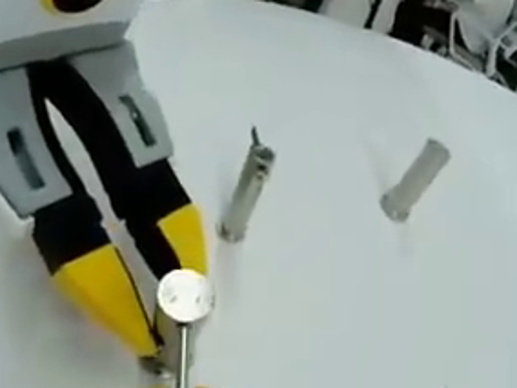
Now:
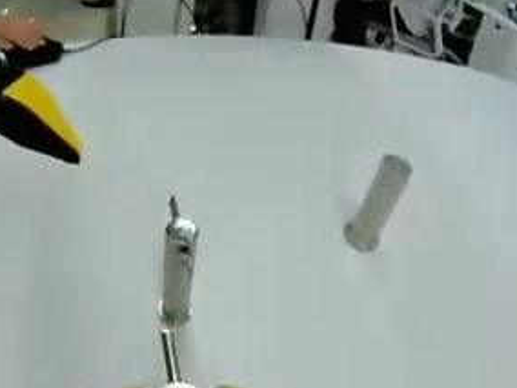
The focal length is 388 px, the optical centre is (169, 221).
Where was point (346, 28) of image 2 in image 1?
[405, 27]
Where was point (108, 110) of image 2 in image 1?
[183, 52]
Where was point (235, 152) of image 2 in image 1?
[295, 112]
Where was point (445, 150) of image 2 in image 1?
[479, 157]
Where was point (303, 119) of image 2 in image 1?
[357, 98]
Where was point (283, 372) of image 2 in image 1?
[314, 302]
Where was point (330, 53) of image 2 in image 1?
[389, 47]
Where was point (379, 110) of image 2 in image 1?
[426, 107]
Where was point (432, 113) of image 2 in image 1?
[473, 123]
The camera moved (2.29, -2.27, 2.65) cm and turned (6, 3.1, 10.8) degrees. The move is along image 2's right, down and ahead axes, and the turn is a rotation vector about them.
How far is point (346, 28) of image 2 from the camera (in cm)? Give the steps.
In image 1: (405, 27)
Lens distortion: too large to triangulate
Estimated depth ≈ 186.3 cm
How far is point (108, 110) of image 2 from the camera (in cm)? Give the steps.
In image 1: (183, 52)
Lens distortion: too large to triangulate
Estimated depth ≈ 33.5 cm
